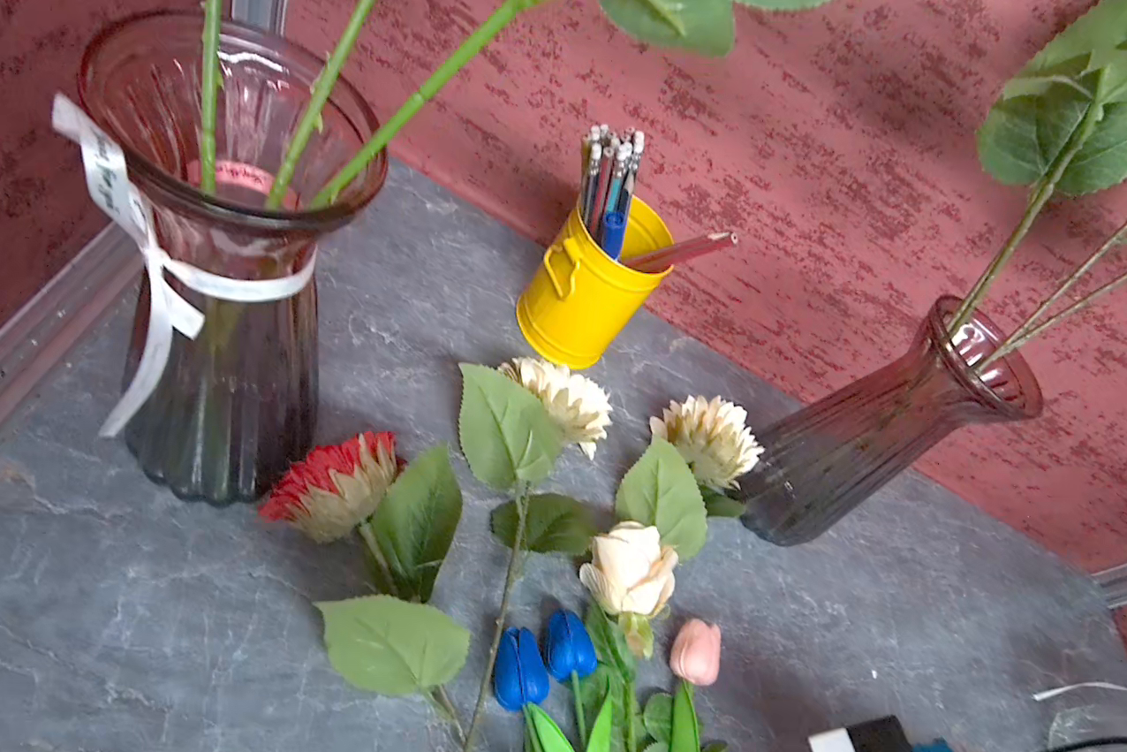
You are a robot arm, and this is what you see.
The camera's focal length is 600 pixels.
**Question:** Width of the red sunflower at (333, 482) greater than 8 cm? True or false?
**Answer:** False

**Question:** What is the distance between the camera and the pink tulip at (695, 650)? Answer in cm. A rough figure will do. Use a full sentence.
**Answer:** The pink tulip at (695, 650) lies at roughly 42 cm from the camera.

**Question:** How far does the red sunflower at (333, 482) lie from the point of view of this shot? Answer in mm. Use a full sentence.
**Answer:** The red sunflower at (333, 482) sits 325 mm from the camera.

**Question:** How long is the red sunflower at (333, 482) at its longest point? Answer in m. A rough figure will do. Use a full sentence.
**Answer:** The longest visible dimension of the red sunflower at (333, 482) is 0.07 m.

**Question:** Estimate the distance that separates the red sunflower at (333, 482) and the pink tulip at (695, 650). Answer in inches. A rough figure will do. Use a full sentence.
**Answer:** The direct distance between the red sunflower at (333, 482) and the pink tulip at (695, 650) works out to 11 in.

